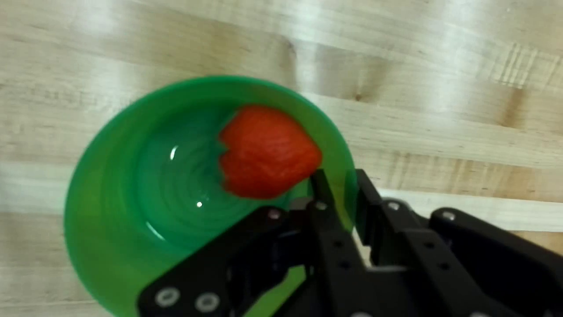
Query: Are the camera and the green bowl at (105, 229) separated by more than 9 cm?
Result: yes
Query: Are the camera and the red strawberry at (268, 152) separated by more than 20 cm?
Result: no
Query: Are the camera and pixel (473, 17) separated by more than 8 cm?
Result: yes
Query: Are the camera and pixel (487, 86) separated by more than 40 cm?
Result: no
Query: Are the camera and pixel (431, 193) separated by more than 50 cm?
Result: no
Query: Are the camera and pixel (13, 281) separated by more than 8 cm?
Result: yes
